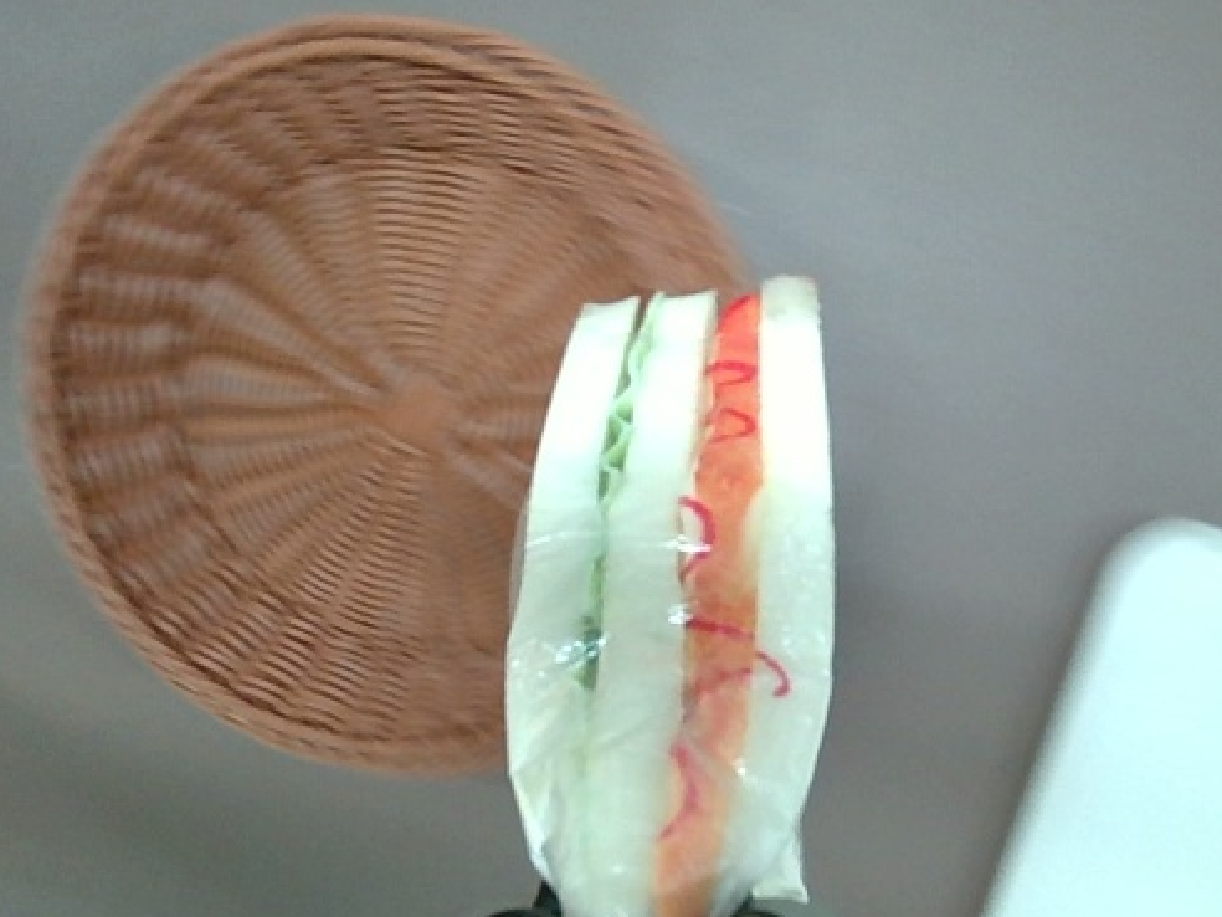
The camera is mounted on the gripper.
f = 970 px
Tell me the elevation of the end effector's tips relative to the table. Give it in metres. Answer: 0.279 m
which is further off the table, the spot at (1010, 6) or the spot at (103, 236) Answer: The spot at (103, 236)
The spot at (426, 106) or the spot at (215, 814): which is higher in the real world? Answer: The spot at (426, 106)
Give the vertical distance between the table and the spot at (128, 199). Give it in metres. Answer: 0.047 m
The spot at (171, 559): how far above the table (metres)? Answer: 0.030 m
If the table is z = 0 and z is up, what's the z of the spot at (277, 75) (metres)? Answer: 0.050 m
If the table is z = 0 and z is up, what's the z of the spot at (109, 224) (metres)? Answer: 0.047 m
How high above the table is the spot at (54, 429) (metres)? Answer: 0.053 m
